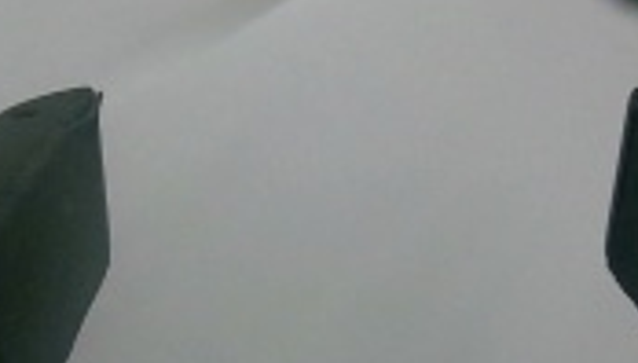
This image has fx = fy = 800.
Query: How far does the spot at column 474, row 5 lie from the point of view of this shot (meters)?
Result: 0.260 m
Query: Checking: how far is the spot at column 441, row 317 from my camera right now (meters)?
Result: 0.188 m
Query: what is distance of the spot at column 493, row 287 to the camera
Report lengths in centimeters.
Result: 19.4 cm
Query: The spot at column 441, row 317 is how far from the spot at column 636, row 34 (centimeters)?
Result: 12.9 cm
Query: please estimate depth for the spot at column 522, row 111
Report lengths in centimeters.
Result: 23.2 cm
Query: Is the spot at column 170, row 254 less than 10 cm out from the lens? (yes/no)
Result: No
